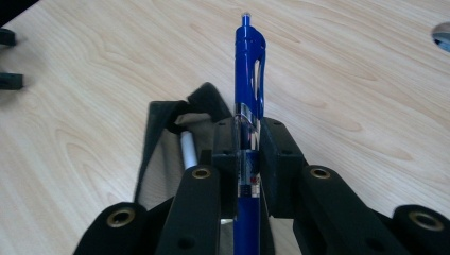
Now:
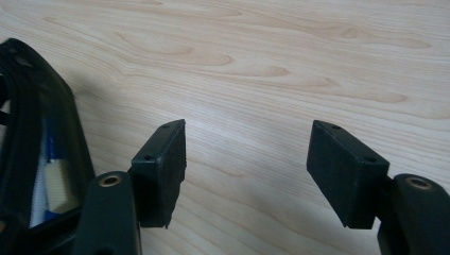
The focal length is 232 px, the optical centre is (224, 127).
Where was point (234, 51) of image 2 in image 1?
[364, 119]
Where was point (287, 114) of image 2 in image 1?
[402, 197]
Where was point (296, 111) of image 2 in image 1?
[411, 197]
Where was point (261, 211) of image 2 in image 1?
out of view
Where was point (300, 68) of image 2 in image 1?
[423, 157]
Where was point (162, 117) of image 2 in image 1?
hidden
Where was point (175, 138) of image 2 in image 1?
on the gripper
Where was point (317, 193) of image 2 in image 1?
out of view
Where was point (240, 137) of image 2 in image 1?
hidden
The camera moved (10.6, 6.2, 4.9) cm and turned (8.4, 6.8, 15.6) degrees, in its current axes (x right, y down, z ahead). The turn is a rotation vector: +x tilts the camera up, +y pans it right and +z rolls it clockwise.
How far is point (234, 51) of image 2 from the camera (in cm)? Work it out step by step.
Same point in image 1: (364, 119)
Lens distortion: small
Without the rotation = (364, 119) rotated by (-8.4, -6.8, -15.6) degrees = (326, 121)
Parallax in x = 326 - 234 = 92 px
Pixels from centre = 326 - 224 = 102 px
Depth = (focal length * move right - pixels from centre * move ahead) / parallax = (232 * 10.6 - 102 * 4.9) / 92 = (2459.2 - 499.8) / 92 = 1959.4 / 92 = 21.3 cm
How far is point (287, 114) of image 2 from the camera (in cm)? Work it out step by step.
Same point in image 1: (402, 197)
Lens distortion: small
Without the rotation = (402, 197) rotated by (-8.4, -6.8, -15.6) degrees = (383, 182)
Parallax in x = 383 - 287 = 96 px
Pixels from centre = 383 - 224 = 159 px
Depth = (focal length * move right - pixels from centre * move ahead) / parallax = (232 * 10.6 - 159 * 4.9) / 96 = (2459.2 - 779.1) / 96 = 1680.1 / 96 = 17.5 cm
